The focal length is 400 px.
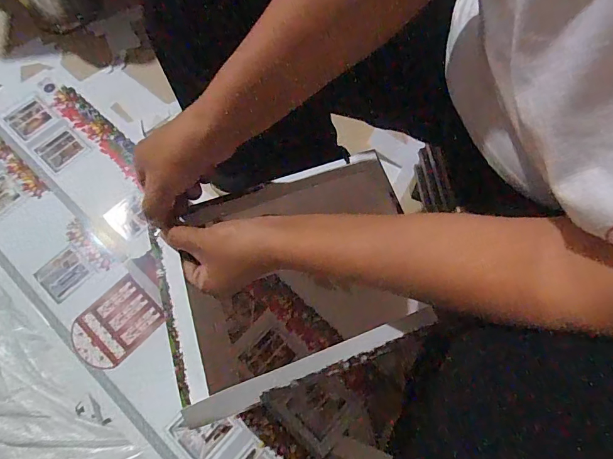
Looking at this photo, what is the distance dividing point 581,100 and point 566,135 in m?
0.020

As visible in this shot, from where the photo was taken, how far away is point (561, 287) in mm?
261

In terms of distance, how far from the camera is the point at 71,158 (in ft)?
2.560

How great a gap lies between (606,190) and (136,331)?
0.647 m

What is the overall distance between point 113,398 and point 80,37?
73.8 cm

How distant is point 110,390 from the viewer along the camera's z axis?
0.619 m

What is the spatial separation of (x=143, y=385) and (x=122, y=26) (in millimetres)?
753

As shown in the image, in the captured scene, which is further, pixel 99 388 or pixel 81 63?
pixel 81 63

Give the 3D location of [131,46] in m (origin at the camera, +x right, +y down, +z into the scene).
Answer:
(-0.388, -0.408, 0.893)

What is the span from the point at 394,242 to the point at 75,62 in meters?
0.871

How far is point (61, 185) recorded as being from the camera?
0.757 meters

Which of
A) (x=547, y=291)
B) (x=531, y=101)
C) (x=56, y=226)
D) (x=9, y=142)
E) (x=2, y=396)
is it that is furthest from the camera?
(x=9, y=142)

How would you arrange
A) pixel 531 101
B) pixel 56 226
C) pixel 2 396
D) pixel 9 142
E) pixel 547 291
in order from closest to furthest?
pixel 531 101
pixel 547 291
pixel 2 396
pixel 56 226
pixel 9 142

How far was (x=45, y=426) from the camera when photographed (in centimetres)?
60.7

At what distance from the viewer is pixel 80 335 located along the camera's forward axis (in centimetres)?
65.2

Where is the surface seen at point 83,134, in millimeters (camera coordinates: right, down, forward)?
(-445, -190, 801)

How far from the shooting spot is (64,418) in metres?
0.612

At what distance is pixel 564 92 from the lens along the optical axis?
0.206m

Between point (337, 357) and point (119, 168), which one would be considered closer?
point (337, 357)

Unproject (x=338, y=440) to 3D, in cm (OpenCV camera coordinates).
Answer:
(4.8, 32.1, 61.0)

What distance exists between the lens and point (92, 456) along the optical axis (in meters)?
0.590

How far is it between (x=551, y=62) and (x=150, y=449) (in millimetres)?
663
